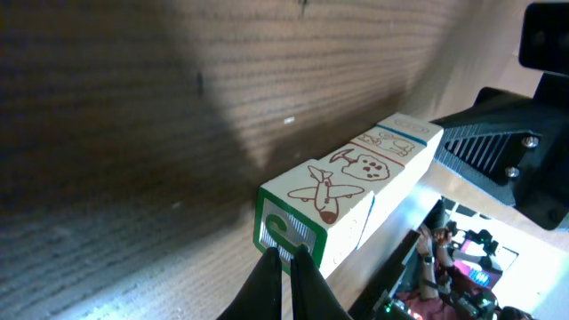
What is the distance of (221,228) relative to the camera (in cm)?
9.4

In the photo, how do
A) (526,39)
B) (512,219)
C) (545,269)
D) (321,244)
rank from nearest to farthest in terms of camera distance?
(321,244)
(526,39)
(512,219)
(545,269)

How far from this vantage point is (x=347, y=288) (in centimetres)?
31.1

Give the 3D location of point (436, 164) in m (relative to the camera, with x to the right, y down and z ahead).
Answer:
(0.237, 0.005, 0.453)

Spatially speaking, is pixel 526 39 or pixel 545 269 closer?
pixel 526 39

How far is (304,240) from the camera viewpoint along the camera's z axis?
0.302 feet

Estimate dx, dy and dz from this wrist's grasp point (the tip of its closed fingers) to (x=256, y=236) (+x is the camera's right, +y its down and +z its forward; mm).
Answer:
(-10, -5, 13)

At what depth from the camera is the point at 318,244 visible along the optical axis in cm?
8.9

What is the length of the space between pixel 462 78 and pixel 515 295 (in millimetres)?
3015

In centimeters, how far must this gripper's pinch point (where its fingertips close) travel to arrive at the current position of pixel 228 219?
2.3

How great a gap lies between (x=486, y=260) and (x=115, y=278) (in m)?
2.961

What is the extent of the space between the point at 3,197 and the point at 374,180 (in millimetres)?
105

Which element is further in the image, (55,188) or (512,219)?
(512,219)

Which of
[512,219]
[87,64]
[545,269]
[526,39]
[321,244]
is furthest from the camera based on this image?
[545,269]

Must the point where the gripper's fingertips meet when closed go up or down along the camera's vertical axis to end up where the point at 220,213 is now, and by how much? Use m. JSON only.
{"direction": "up", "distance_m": 0.017}

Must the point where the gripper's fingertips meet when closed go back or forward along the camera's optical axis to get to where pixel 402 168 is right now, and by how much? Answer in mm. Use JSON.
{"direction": "forward", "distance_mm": 29}

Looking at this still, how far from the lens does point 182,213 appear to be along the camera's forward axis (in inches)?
3.06

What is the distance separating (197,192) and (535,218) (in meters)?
0.208

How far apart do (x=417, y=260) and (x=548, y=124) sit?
5.699ft

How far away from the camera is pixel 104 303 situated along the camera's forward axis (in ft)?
0.230

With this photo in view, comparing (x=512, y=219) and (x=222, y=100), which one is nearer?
(x=222, y=100)

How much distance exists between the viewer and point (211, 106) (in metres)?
0.070

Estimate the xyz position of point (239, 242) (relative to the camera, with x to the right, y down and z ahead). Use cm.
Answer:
(-1.7, 3.0, 10.6)

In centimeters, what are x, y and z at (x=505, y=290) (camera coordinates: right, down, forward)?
(188.7, 111.8, 246.2)

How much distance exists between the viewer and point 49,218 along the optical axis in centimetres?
5.2

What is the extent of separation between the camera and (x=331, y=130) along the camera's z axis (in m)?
0.124
